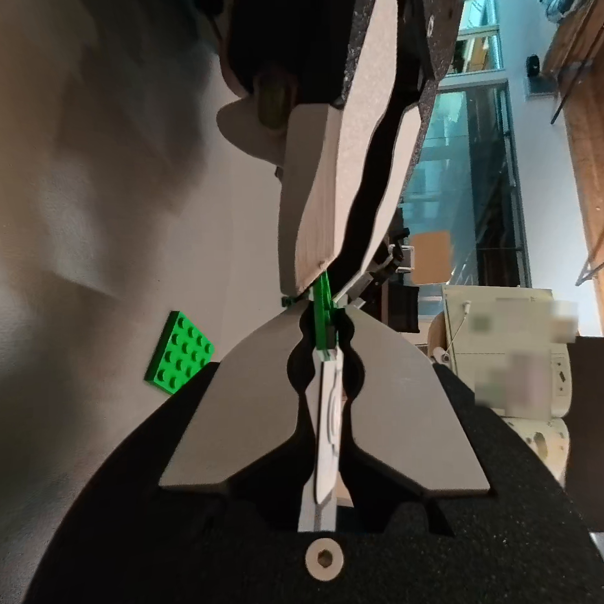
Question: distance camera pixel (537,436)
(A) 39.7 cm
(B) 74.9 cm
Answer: (A)

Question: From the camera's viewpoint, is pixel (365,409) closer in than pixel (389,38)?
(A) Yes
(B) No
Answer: (A)

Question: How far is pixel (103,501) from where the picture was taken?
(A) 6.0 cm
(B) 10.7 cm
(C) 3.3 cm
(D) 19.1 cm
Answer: (A)

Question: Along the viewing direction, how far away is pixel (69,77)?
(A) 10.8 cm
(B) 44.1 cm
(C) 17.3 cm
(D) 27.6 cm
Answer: (A)

